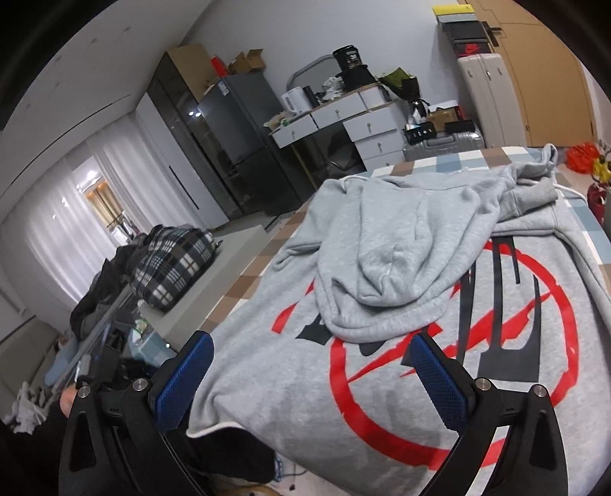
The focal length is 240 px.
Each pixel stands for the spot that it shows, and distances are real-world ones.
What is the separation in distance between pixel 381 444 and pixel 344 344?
0.115 m

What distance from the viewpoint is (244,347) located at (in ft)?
0.989

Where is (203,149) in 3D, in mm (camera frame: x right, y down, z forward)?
(-1262, -1328, 2293)

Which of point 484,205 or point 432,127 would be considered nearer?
point 484,205

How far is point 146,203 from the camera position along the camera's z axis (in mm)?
2598

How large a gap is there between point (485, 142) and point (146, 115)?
375.0 centimetres

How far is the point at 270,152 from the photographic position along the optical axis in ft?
5.941

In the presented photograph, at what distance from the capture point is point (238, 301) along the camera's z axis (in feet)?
1.398

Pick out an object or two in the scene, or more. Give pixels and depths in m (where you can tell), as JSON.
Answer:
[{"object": "hoodie", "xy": [382, 236], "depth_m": 0.273}, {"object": "glossy dark fridge", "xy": [236, 126], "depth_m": 1.738}, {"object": "checked cloth cover", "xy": [427, 164]}]

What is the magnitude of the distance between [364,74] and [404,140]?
21.37 inches

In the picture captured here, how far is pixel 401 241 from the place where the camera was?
0.804 ft

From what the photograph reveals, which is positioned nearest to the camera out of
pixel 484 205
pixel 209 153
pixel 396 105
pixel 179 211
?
pixel 484 205

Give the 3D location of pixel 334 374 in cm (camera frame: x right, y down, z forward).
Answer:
(2.1, 10.8, 21.4)

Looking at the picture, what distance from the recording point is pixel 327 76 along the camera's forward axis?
1464 mm

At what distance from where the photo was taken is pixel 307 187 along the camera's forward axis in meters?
2.079

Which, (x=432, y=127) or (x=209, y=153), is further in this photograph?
(x=209, y=153)

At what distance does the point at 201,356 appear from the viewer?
90 millimetres

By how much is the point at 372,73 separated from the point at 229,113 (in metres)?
1.235
